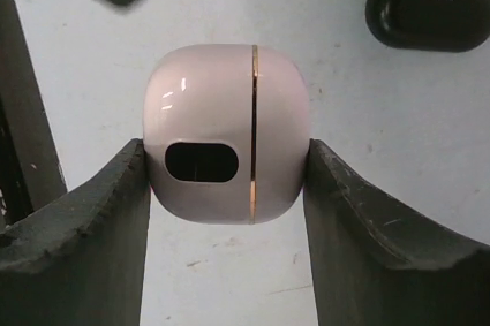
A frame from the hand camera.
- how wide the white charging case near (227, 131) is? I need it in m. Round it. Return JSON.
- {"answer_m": 0.04}
